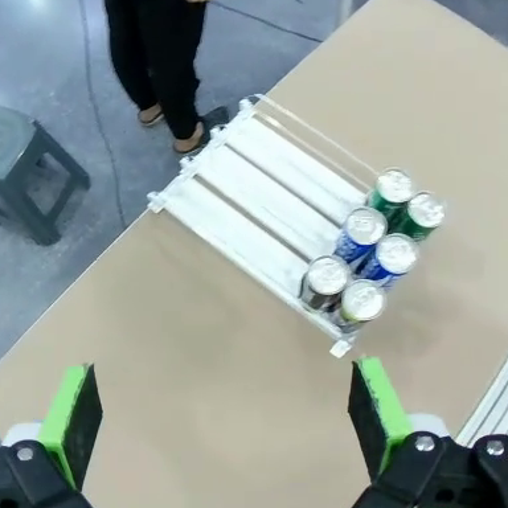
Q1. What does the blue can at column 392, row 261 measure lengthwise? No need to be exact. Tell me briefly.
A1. I'd guess 8 cm.

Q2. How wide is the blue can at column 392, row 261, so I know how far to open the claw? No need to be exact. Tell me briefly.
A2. It measures about 5 cm.

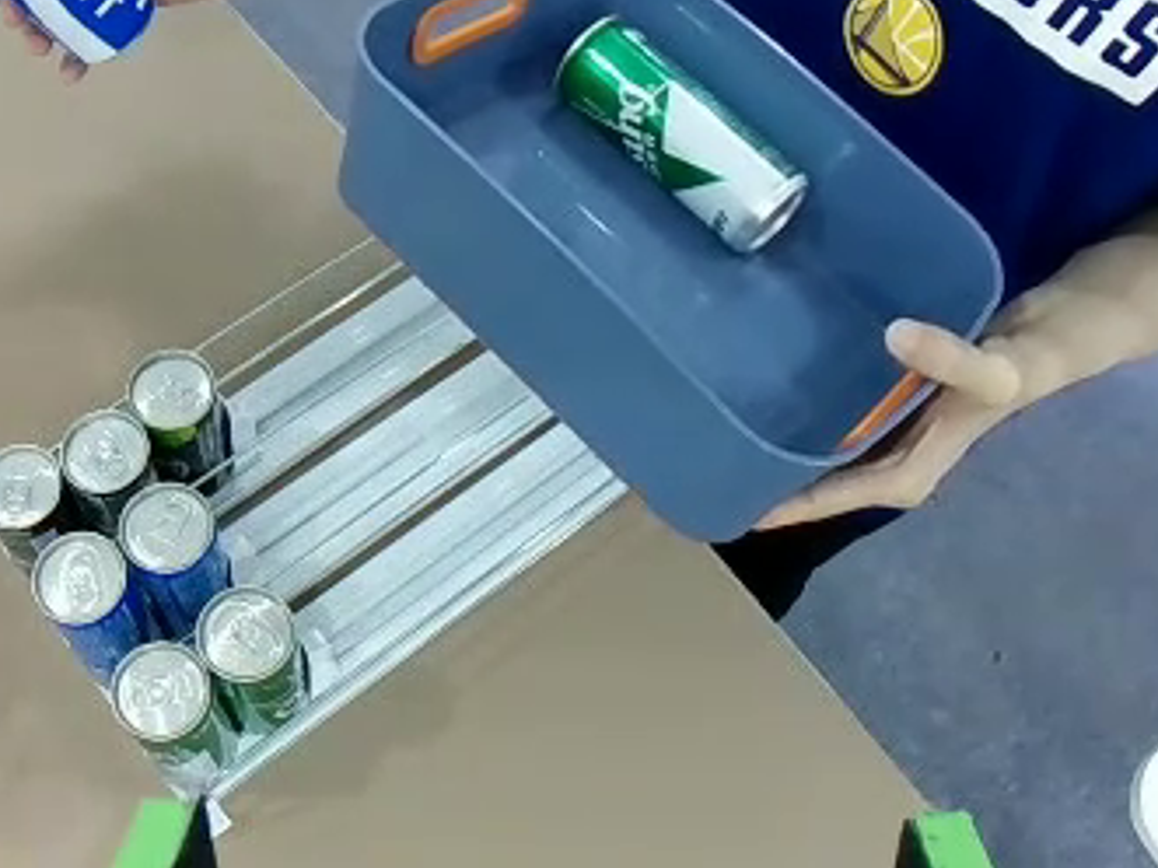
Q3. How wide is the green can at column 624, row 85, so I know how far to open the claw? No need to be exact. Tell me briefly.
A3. It measures about 5 cm.

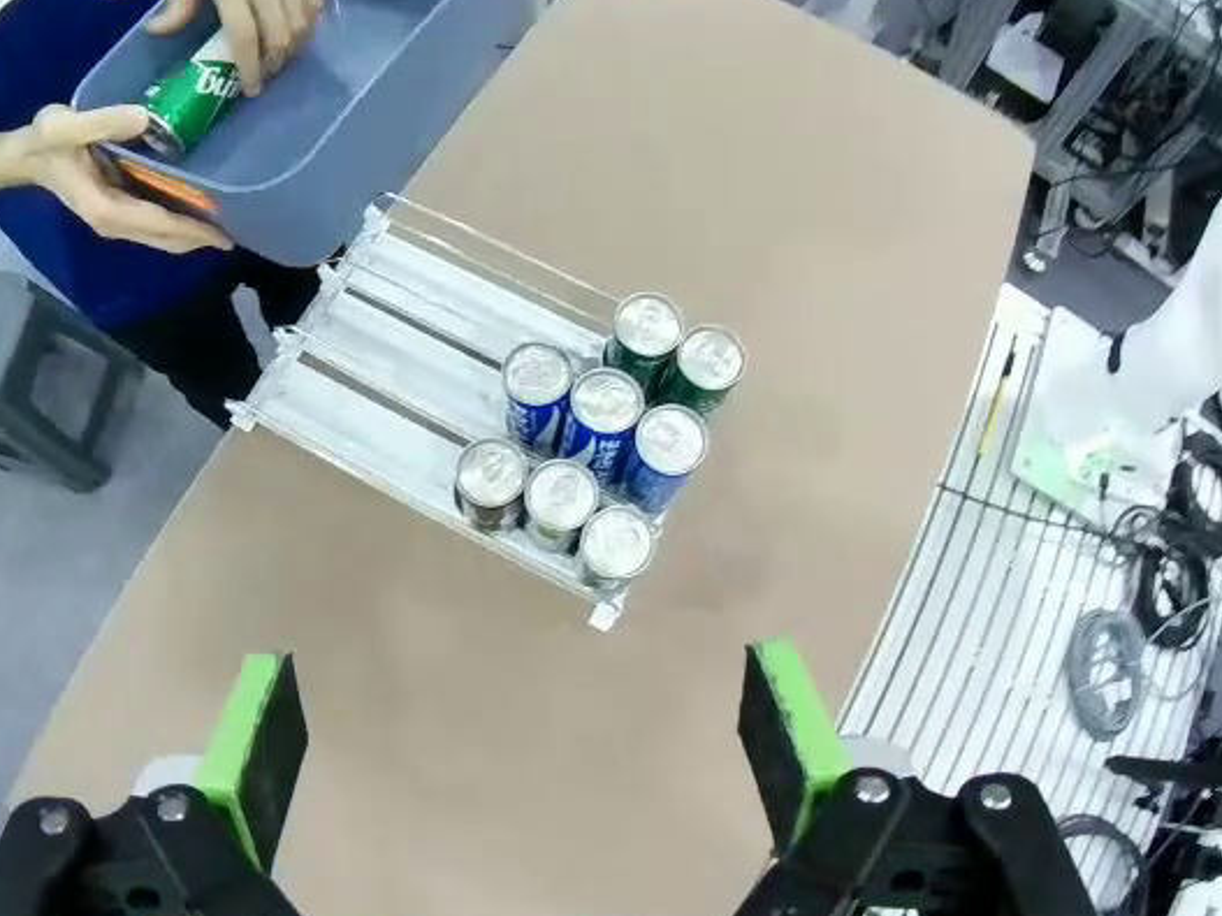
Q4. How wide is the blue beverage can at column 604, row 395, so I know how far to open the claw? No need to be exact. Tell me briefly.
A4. It measures about 4 cm.

